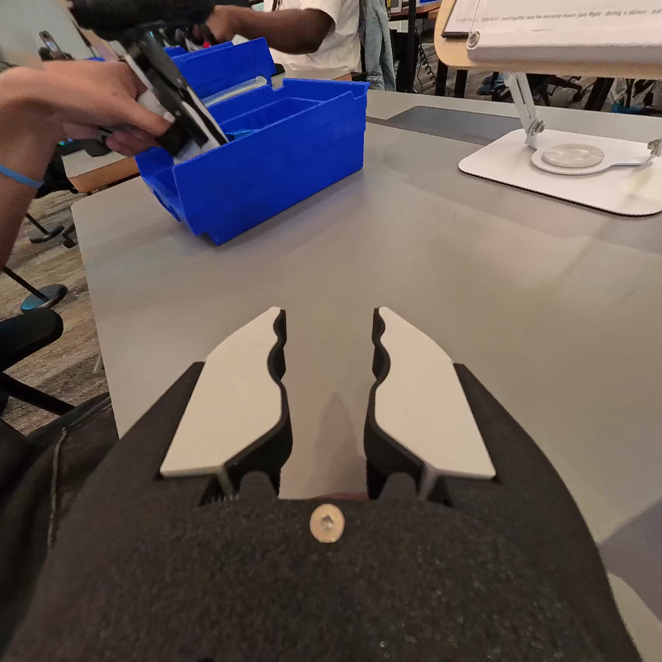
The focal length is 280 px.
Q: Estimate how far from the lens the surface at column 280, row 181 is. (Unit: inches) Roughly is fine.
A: 14 inches
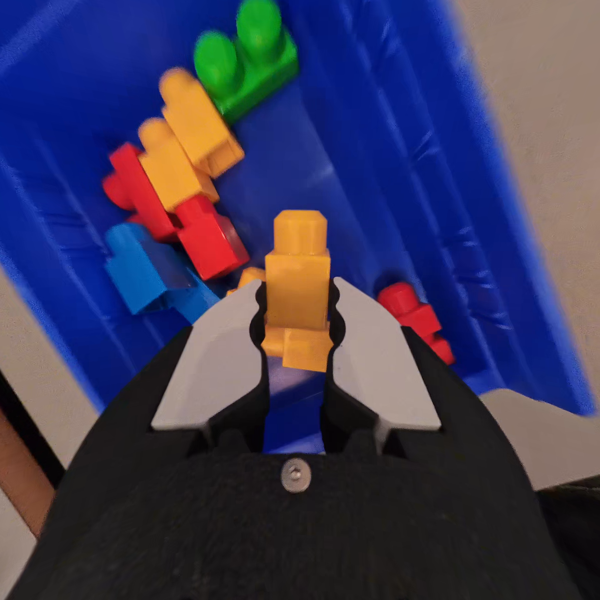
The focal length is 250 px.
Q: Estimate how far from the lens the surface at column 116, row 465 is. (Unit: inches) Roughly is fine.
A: 2 inches
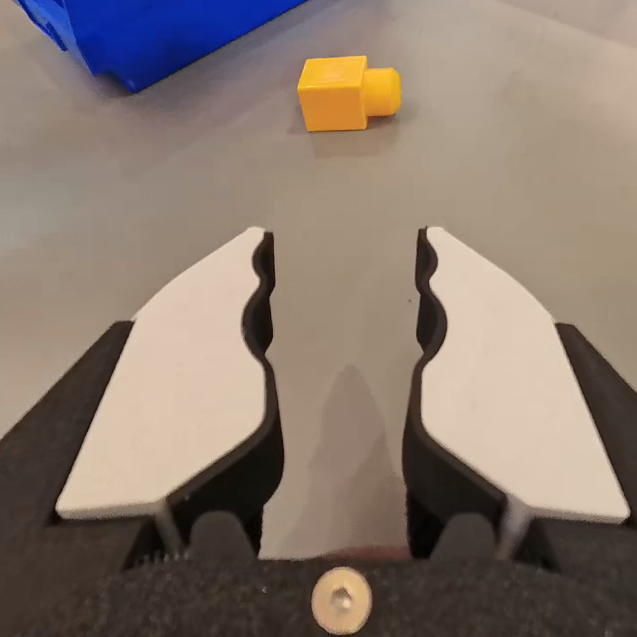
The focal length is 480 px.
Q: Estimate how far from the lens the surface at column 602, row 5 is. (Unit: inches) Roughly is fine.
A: 12 inches
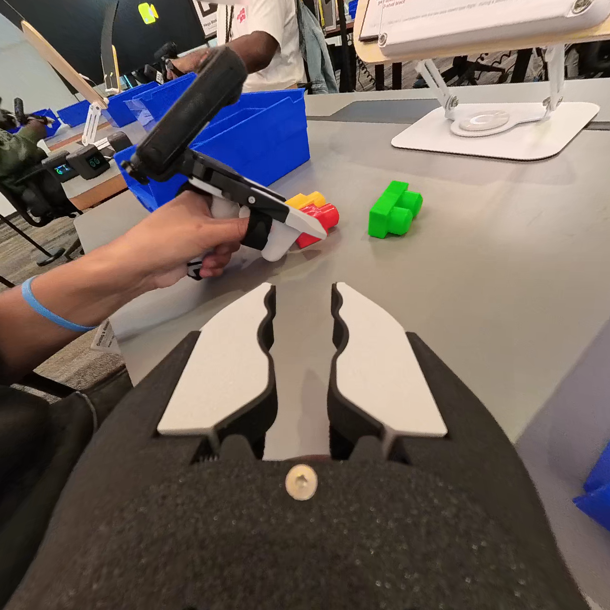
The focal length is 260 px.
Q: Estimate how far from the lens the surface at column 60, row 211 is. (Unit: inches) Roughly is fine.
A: 69 inches
